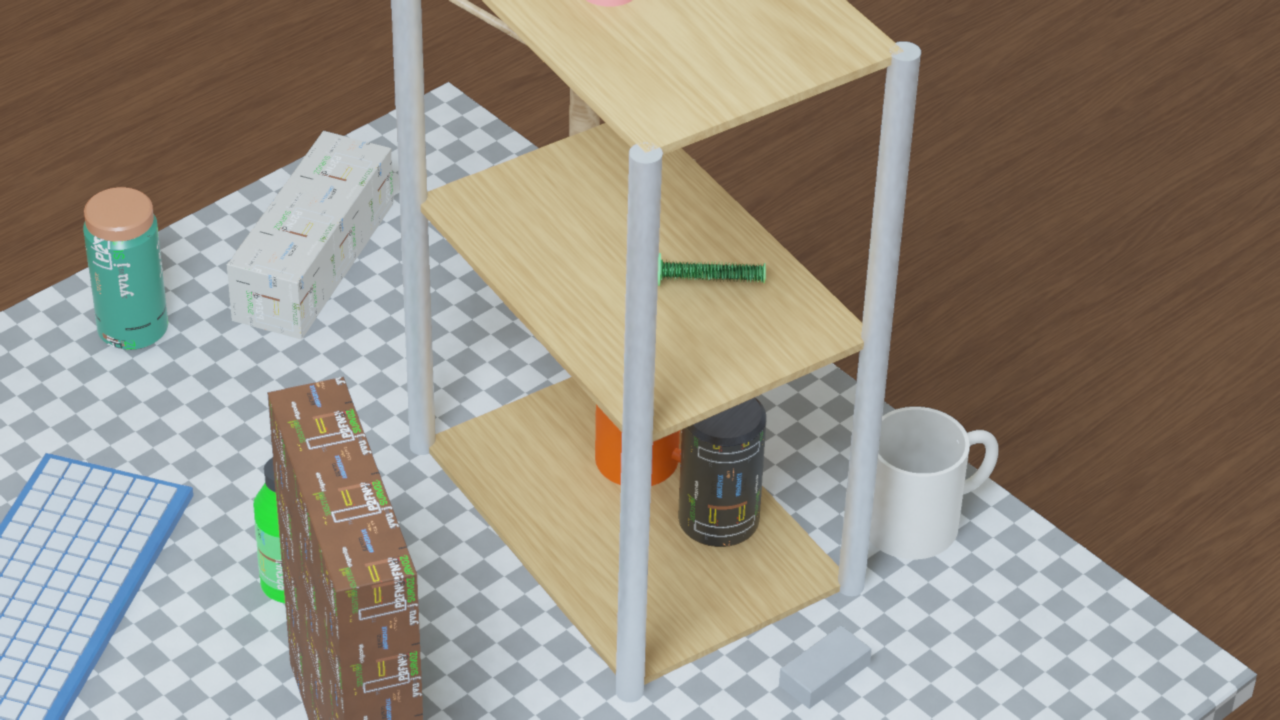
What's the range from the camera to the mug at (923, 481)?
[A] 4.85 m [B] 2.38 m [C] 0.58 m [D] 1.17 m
[B]

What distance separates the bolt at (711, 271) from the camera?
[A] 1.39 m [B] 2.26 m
[B]

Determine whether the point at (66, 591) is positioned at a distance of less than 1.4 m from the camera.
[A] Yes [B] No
[B]

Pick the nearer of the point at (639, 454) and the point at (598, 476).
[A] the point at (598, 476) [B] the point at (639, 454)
[B]

